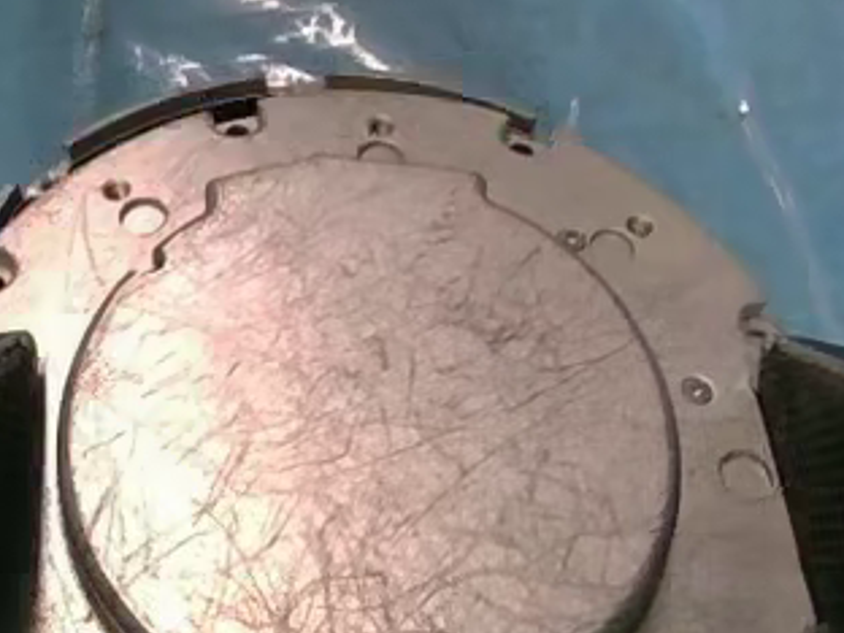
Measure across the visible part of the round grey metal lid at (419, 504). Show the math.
Physical size ~ 6.4 cm
Edge pixels: (44, 526), (774, 484)
Apparent size = sqrt((774 - 44)**2 + (526 - 484)**2) = 731 px
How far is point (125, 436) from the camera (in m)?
0.093
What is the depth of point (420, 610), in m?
0.082
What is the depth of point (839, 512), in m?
0.085
